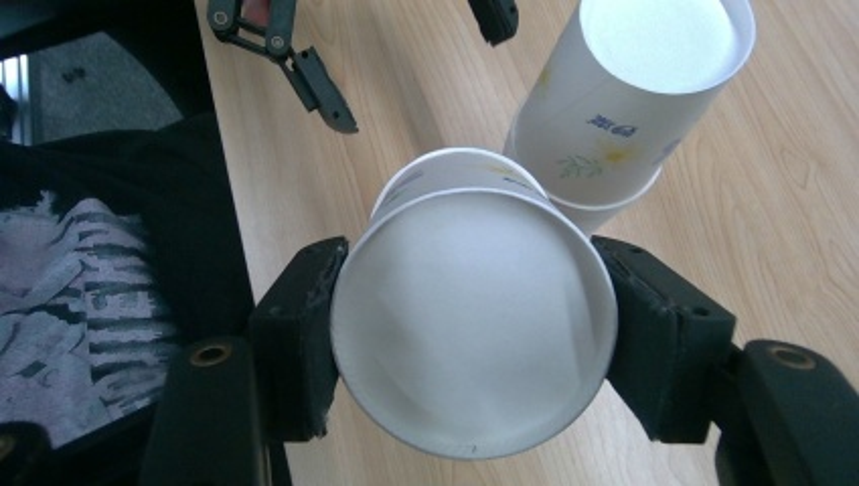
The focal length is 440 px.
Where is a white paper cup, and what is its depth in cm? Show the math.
Position in the image: (475, 306)
Edges: (369, 413), (564, 218)
Size in pixels = √((564 − 369)² + (413 − 218)²) = 276 px
Real size ≈ 5.1 cm
Depth = focal length × real size ÷ size in pixels = 440 × 5.1 ÷ 276 = 8.1 cm
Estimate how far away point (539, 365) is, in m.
0.083
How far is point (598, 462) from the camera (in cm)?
26.7
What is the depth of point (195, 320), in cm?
32.8
